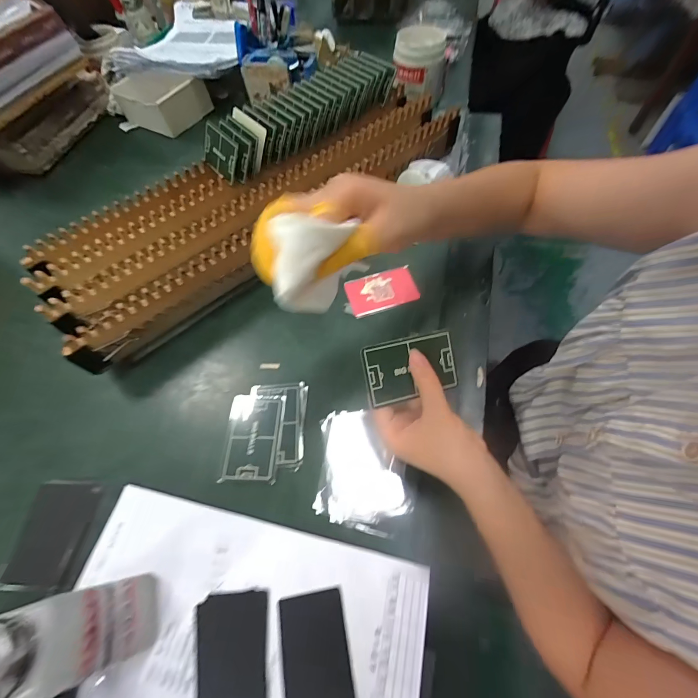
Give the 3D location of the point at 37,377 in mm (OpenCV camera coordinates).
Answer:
(-368, 33, 387)

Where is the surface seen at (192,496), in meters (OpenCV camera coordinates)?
(-0.151, 0.142, 0.315)

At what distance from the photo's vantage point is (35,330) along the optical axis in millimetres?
409

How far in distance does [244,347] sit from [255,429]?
0.328 feet

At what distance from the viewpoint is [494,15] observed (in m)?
1.213

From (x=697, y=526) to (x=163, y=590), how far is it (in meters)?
0.387

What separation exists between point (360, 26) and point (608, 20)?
1796 millimetres

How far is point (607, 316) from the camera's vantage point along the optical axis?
249 millimetres

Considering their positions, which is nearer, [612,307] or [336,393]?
[612,307]

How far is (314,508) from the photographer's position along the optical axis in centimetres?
30.0

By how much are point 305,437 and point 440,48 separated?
27.61 inches

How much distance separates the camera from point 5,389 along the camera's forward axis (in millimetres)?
384

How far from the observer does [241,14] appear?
2.255 ft

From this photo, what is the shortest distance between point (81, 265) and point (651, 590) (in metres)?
0.589

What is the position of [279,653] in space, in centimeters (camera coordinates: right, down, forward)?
(-5.5, 23.9, 25.7)

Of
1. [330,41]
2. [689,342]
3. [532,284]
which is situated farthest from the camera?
[532,284]

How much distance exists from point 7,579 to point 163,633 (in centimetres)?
15.1

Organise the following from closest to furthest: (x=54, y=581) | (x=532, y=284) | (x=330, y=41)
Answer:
(x=54, y=581) < (x=330, y=41) < (x=532, y=284)

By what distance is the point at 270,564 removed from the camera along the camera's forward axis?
11.26 inches

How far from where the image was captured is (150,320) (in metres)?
0.367

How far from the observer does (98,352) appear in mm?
349

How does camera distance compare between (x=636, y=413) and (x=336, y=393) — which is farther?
(x=336, y=393)

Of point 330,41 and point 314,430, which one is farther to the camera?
point 330,41
